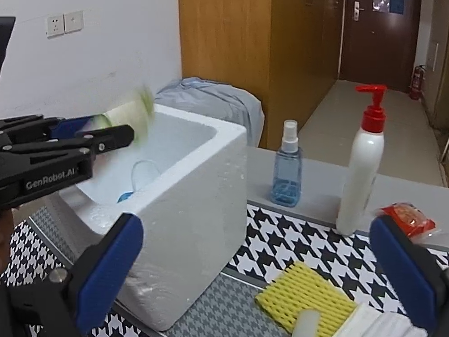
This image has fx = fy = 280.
### Would the yellow sponge be on the left or right hand side of a person looking over the camera's shoulder?
Right

### Which way does the yellow sponge travel if it's shoved outward, away from the photo's middle, right or left?
Right

